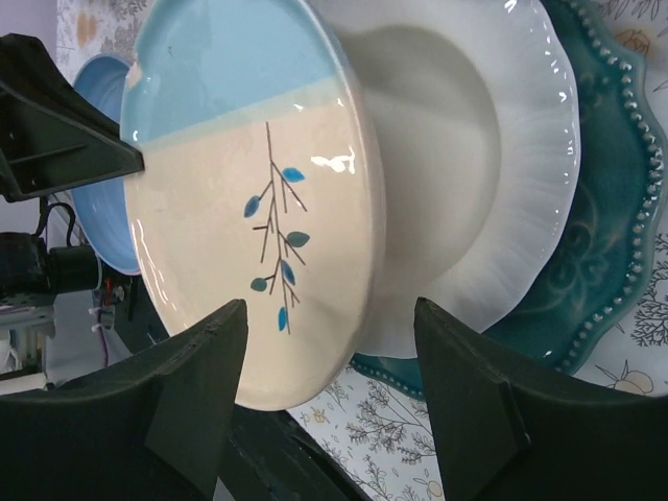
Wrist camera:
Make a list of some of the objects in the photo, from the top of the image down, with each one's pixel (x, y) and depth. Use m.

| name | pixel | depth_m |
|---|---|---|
| teal beaded plate | [599, 268] | 0.152 |
| floral tablecloth | [382, 437] | 0.260 |

